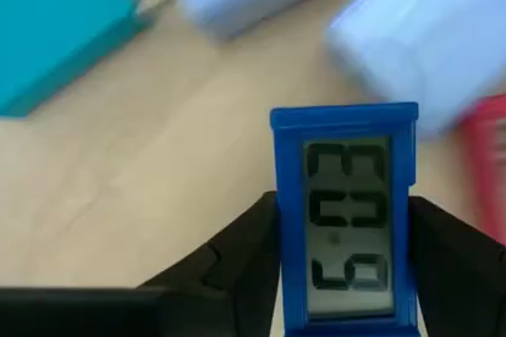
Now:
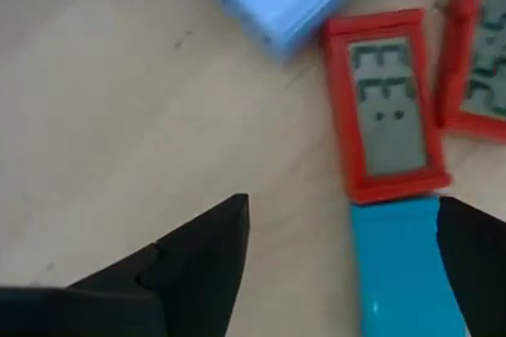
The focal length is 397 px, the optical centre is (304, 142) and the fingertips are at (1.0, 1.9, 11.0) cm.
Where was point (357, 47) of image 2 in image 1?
[503, 125]
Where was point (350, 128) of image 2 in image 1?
[490, 209]
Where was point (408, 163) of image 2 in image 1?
out of view
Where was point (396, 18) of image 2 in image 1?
out of view
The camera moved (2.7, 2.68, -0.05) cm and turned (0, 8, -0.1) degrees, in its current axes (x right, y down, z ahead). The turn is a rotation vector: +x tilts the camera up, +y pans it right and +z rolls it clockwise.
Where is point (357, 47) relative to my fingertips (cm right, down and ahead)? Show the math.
In image 1: (503, 125)
Lens distortion: small
Corrected for the turn = (503, 125) rotated by (0, -8, 0.1) degrees = (438, 126)
Shift in x = 438 − 357 = 81 px
Pixels from centre = 438 − 304 = 134 px
Depth = (focal length × move right − pixels from centre × move ahead) ÷ shift = (397 × 2.7 − 134 × (-0.05)) ÷ 81 = (1071.9 − (-6.7)) ÷ 81 = 1078.6 ÷ 81 = 13.3 cm
Right of the camera = (x − centre x) × depth ÷ focal length = (357 − 304) × 13.3 ÷ 397 = 1.8 cm
Down from the camera = (y − centre y) × depth ÷ focal length = (47 − 142) × 13.3 ÷ 397 = -3.2 cm
From the fingertips = (right, down, depth) − fingertips = (1.8, -3.2, 13.3) − (1.0, 1.9, 11.0) = (0.8, -5.1, 2.3) cm
Would the fingertips close on that exact spot? no
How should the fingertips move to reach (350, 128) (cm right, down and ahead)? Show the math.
In image 1: (490, 209)
Lens distortion: small
Corrected for the turn = (490, 209) rotated by (0, -8, 0.1) degrees = (426, 206)
Shift in y = 206 − 128 = 78 px
Pixels from centre = 206 − 142 = 64 px
Depth = (focal length × move down − pixels from centre × move ahead) ÷ shift = (397 × 2.68 − 64 × (-0.05)) ÷ 78 = (1063.96 − (-3.2)) ÷ 78 = 1067.16 ÷ 78 = 13.7 cm
Right of the camera = (x − centre x) × depth ÷ focal length = (350 − 304) × 13.7 ÷ 397 = 1.6 cm
Down from the camera = (y − centre y) × depth ÷ focal length = (128 − 142) × 13.7 ÷ 397 = -0.5 cm
From the fingertips = (right, down, depth) − fingertips = (1.6, -0.5, 13.7) − (1.0, 1.9, 11.0) = (0.6, -2.4, 2.7) cm
Would the fingertips close on that exact spot? no
